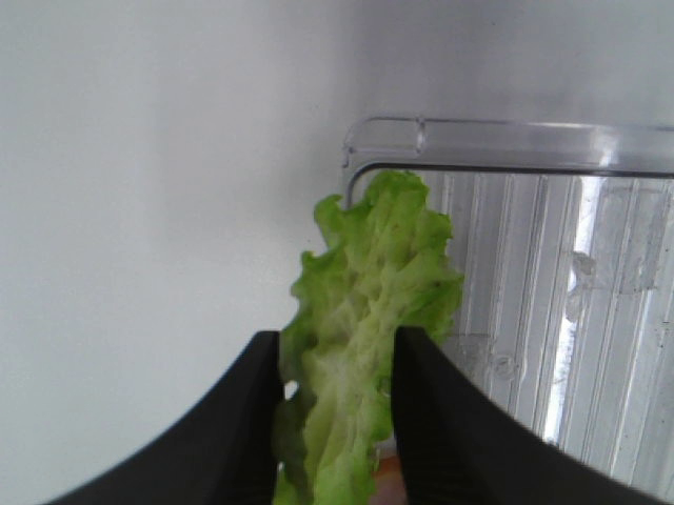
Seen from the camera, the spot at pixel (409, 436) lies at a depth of 101 mm.
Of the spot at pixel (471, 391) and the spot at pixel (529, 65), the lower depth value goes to the spot at pixel (471, 391).
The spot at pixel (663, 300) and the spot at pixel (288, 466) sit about 171 mm from each other.
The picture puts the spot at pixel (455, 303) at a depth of 198 mm.
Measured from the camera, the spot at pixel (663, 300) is 202 mm away.
